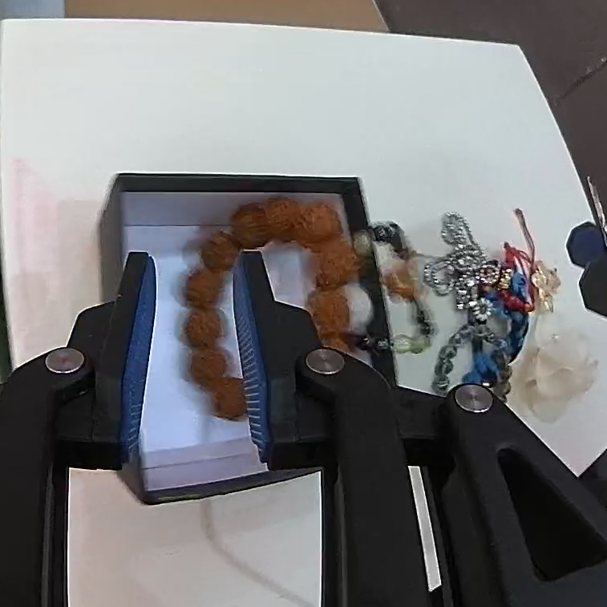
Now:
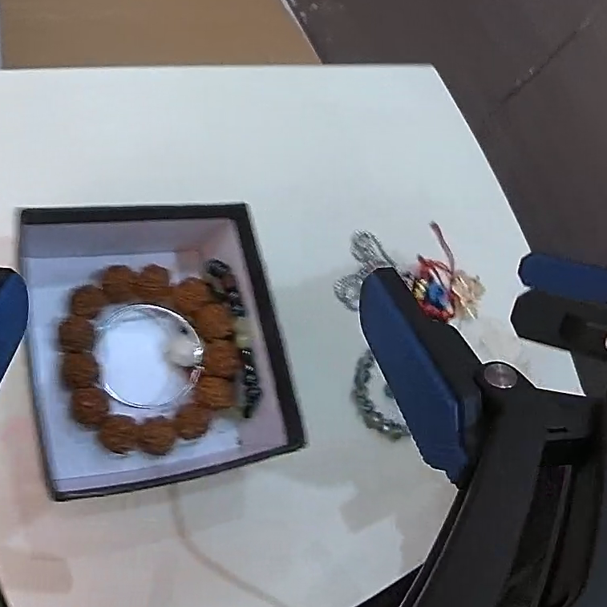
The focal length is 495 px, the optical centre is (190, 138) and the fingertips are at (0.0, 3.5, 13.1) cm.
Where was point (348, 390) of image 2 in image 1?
[430, 381]
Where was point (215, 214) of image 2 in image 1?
[326, 188]
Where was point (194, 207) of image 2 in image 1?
[305, 179]
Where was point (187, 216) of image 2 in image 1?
[297, 188]
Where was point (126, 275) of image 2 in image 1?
[232, 250]
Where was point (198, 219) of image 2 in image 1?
[309, 192]
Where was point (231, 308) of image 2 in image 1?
[341, 290]
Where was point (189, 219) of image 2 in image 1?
[300, 192]
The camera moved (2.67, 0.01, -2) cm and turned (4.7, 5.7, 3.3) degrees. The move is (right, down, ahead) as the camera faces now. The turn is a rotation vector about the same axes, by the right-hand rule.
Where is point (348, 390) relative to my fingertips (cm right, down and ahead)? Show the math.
Match in image 1: (430, 381)
Lens distortion: too large to triangulate
Depth by eye ≈ 24.8 cm
Right of the camera ≈ 9.1 cm
Down from the camera ≈ 14.5 cm
Offset = (right, down, depth) - fingertips = (9.1, 14.5, 24.8) - (0.0, 3.5, 13.1) = (9.1, 11.0, 11.7) cm
Would closing now pinch that exact spot? no
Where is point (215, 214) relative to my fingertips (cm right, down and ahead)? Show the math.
Match in image 1: (326, 188)
Lens distortion: small
Corrected for the turn = (326, 188) rotated by (-4.7, -5.7, -3.3) degrees = (279, 221)
Disparity in x = 279 - 215 = 64 px
Pixels from centre = 279 - 190 = 89 px
Depth = (focal length × move right - pixels from centre × move ahead) / disparity = (495 × 2.67 - 89 × (-2)) / 64 = (1321.65 - (-178)) / 64 = 1499.65 / 64 = 23.4 cm
Right of the camera = (x - centre x) × depth / focal length = (215 - 190) × 23.4 / 495 = 1.2 cm
Down from the camera = (y - centre y) × depth / focal length = (214 - 138) × 23.4 / 495 = 3.6 cm
Offset = (right, down, depth) - fingertips = (1.2, 3.6, 23.4) - (0.0, 3.5, 13.1) = (1.2, 0.1, 10.3) cm
Would closing now pinch that exact spot? no
